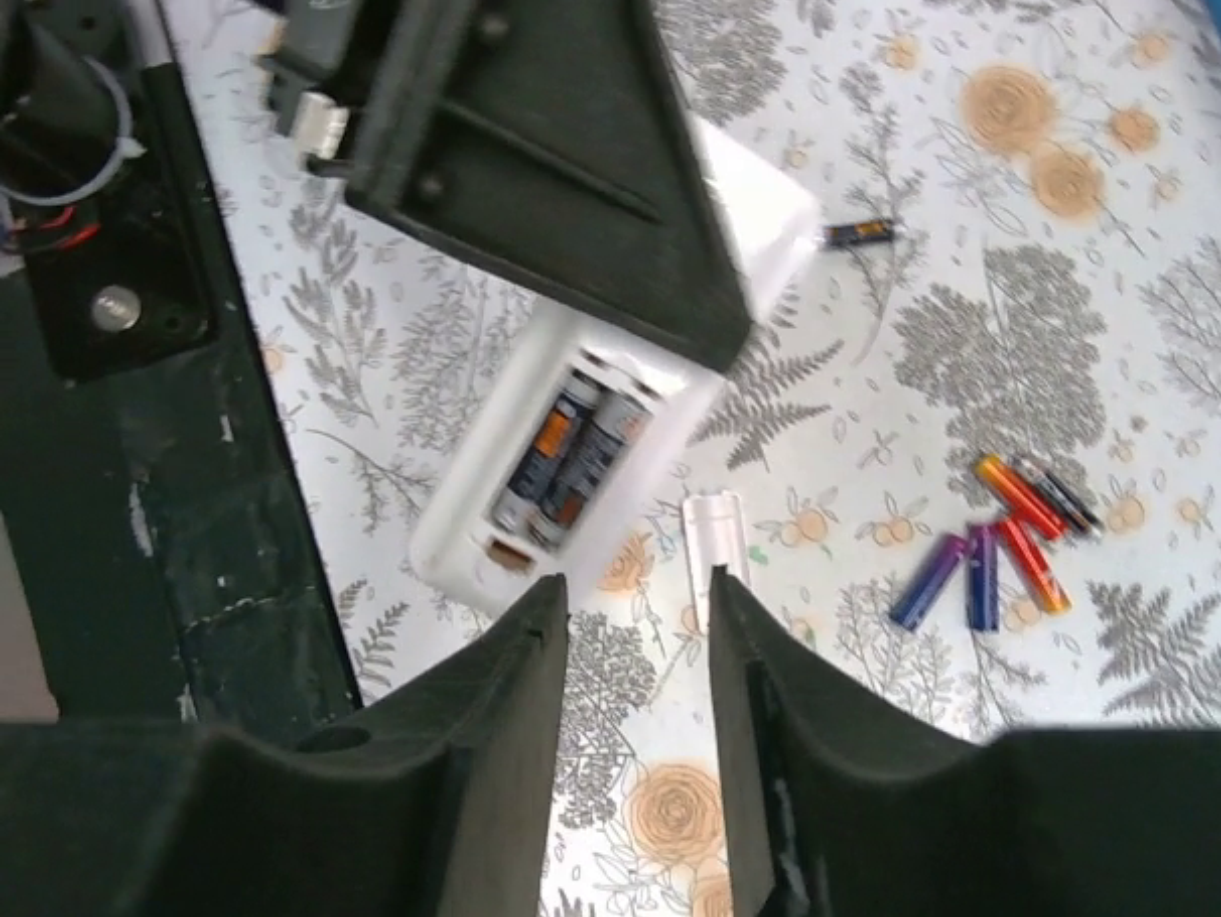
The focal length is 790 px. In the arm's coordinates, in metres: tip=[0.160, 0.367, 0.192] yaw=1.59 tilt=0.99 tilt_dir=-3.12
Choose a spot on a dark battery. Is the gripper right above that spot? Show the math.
Dark battery: at (575, 402)
Where the gripper would land: (649, 588)
Error right in the image ≈ -0.015 m
Error up in the image ≈ 0.044 m
Image right, in the arm's axes = (cos(yaw), sin(yaw)) = (cos(1.59), sin(1.59)) = (-0.019, 1.000)
Image up, in the arm's axes = (-sin(yaw), cos(yaw)) = (-1.000, -0.019)
Move = error right * image right + error up * image up = -0.015 * (-0.019, 1.000) + 0.044 * (-1.000, -0.019) = (-0.044, -0.016) m
New position = tip + move = (0.160, 0.367) + (-0.044, -0.016) = (0.116, 0.351) m
Length of the move = sqrt((-0.044)^2 + (-0.016)^2) = 0.047 m
Lined up (within 0.02 m)? 0.047 >= 0.02, so no
